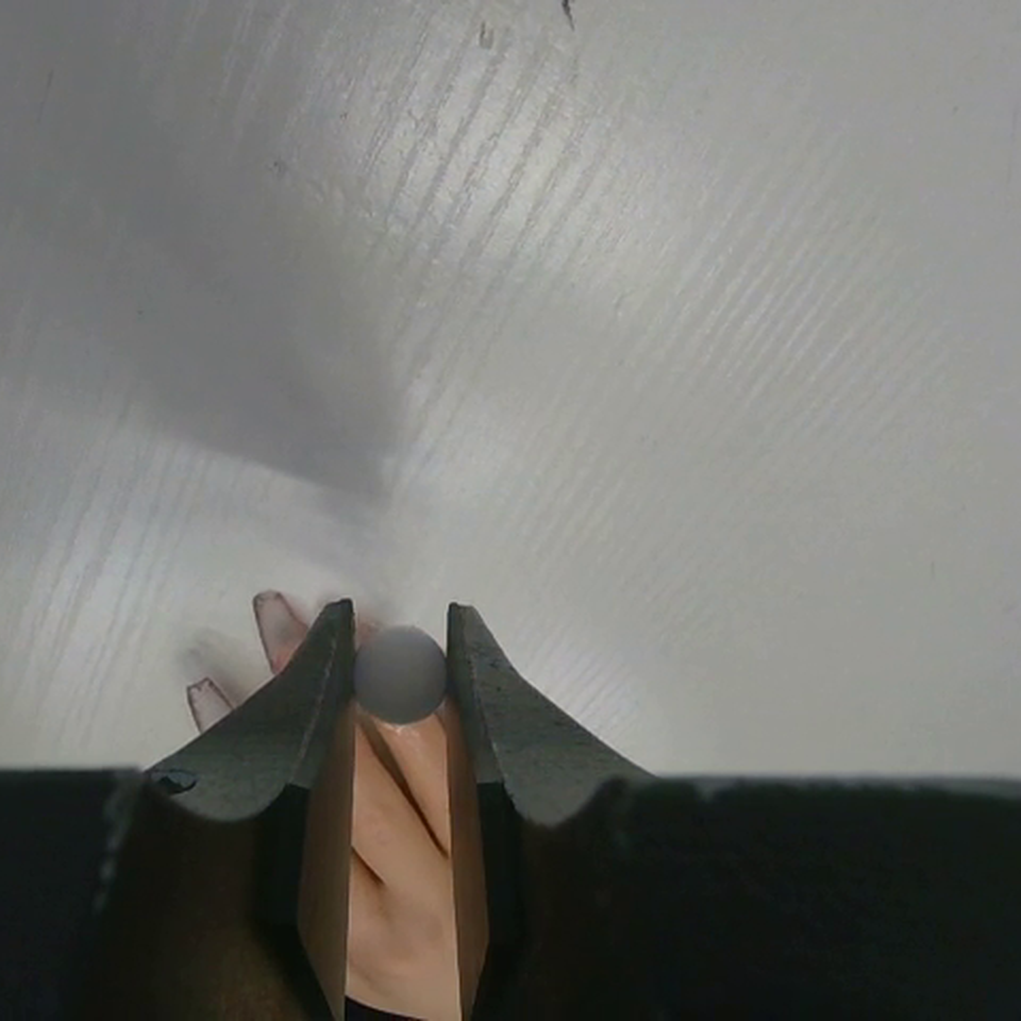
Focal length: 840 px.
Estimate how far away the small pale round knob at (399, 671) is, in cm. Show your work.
Actual span ≈ 1.5 cm
Endpoints: (399, 628), (399, 724)
Span in the image = 724 − 628 = 96 px
Depth = focal length × actual span ÷ span in the image = 840 × 1.5 ÷ 96 = 13.1 cm
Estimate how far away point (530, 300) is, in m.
0.146
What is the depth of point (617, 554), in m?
0.188
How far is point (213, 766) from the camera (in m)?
0.078
